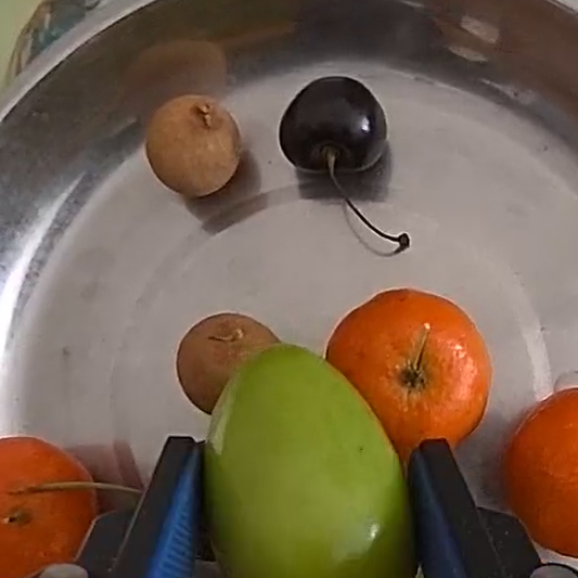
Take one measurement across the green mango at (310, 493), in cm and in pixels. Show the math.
Actual span ≈ 3.5 cm
Edge pixels: (206, 515), (403, 475)
Span in the image = √((403 − 206)² + (515 − 475)²) = 201 px
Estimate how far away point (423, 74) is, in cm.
17.7
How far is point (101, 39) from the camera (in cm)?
17.1
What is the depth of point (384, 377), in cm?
13.4
